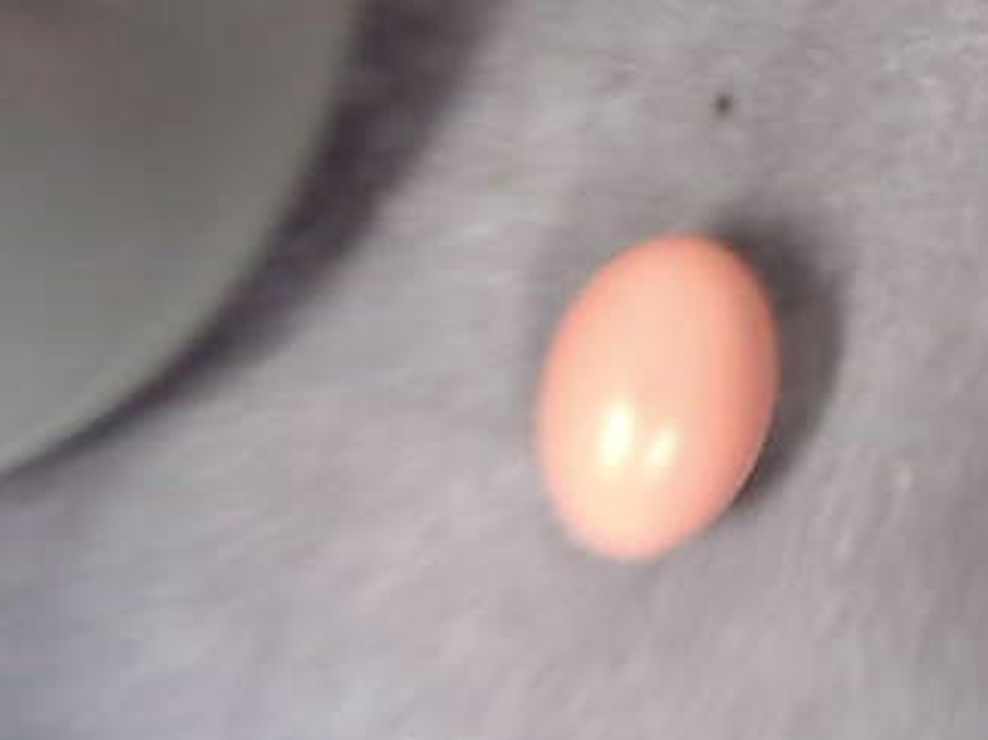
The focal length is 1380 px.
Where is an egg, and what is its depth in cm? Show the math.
Location: (655, 403)
Endpoints: (658, 237), (658, 554)
Size in pixels = 554 - 237 = 317 px
True size ≈ 5.8 cm
Distance = focal length × true size / size in pixels = 1380 × 5.8 / 317 = 25.2 cm
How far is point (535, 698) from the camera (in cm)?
28.3
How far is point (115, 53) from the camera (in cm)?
22.3
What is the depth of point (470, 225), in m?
0.297
